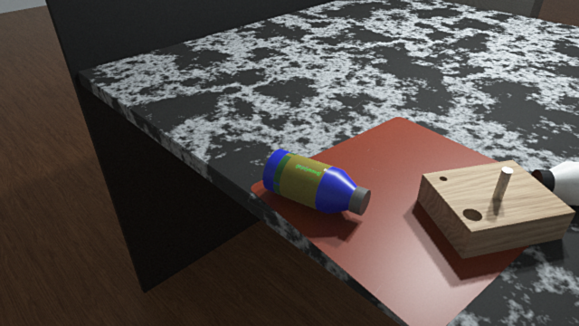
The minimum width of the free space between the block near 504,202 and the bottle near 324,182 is 7 cm.
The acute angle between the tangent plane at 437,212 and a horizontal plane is 90 degrees.
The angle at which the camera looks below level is 35 degrees.
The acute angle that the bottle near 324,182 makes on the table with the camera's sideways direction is 32 degrees.
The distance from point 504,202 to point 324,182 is 19 cm.
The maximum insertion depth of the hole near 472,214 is 1 cm.
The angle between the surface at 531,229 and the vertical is 0 degrees.
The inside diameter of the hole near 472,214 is 2 cm.
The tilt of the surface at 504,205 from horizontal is 1 degree.
